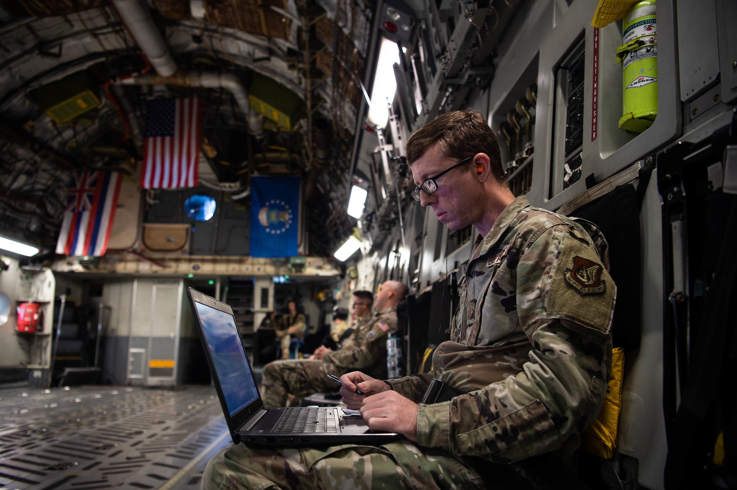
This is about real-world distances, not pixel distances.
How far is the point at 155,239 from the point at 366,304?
8.17 m

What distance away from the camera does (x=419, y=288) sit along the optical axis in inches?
160

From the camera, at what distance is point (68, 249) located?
921 centimetres

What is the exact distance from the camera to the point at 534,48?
219 cm

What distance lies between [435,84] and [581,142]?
1738mm

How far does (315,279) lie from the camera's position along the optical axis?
1334 cm

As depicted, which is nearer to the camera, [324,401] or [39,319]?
[324,401]

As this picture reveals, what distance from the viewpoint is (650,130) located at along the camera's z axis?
47.9 inches

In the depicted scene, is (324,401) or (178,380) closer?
(324,401)

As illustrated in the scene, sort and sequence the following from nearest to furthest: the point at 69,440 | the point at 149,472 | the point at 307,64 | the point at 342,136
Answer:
the point at 149,472, the point at 69,440, the point at 307,64, the point at 342,136

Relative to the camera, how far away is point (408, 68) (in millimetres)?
4188

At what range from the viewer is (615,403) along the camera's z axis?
1167mm

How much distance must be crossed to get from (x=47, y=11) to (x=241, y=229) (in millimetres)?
6653

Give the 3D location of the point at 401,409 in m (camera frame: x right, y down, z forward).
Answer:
(0.08, 0.40, 1.04)

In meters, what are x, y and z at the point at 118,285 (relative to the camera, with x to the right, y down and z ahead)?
(-6.85, 1.12, 11.82)

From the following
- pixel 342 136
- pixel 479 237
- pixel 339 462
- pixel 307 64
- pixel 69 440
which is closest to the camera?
pixel 339 462

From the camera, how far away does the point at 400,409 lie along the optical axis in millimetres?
1035

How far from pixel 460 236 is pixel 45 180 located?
10.6 metres

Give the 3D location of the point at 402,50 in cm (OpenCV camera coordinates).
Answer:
(32, -185, 408)

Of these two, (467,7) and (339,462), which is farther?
(467,7)

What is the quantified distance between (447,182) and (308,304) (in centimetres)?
1368

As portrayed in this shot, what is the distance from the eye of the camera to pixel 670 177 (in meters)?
1.04

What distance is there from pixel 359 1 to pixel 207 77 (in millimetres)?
4171
